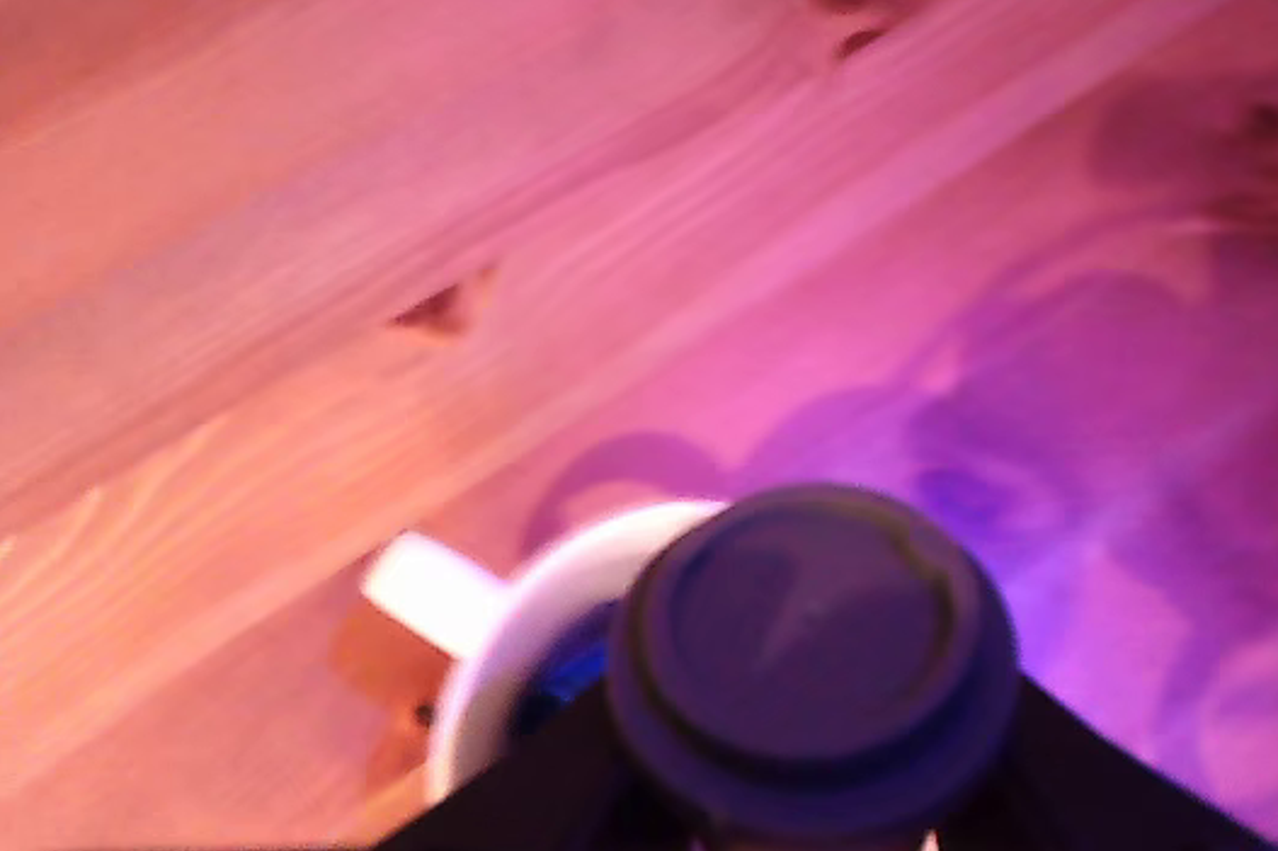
Operator: Distance of the coffee cup at x=503, y=641 relative to the dark grey-black coffee capsule at x=816, y=650?
Options: 98 mm | 61 mm
Robot: 98 mm
Operator: Quick one: is the dark grey-black coffee capsule under 50 mm wide?
Options: Yes | No
Robot: Yes
Operator: between the coffee cup and the dark grey-black coffee capsule which is further from camera
Options: the coffee cup | the dark grey-black coffee capsule
Robot: the coffee cup
